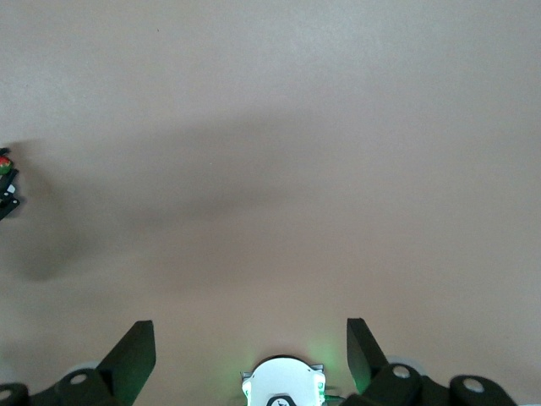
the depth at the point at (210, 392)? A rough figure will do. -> About 78 cm.
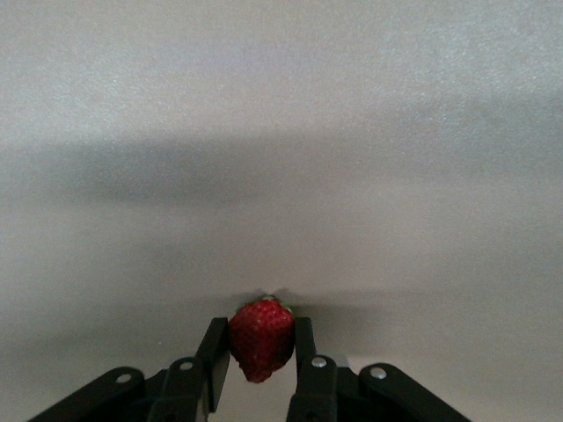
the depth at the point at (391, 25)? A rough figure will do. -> About 13 cm.
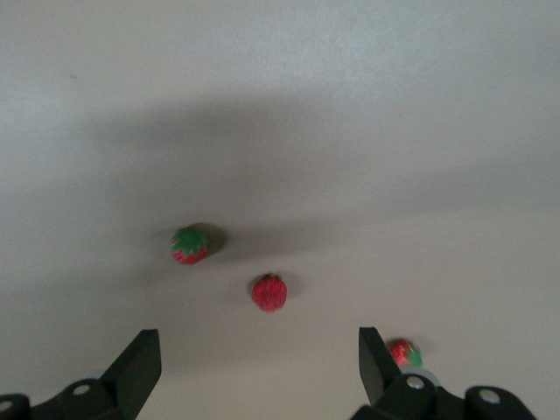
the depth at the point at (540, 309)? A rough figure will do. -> About 32 cm.
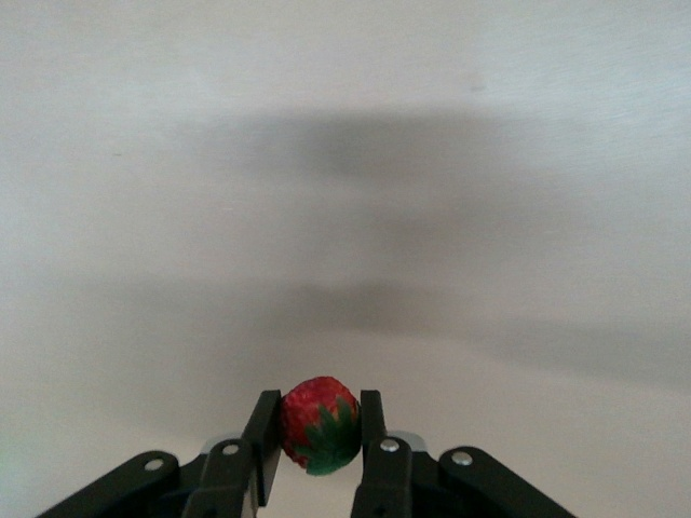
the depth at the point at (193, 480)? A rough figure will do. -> About 11 cm.
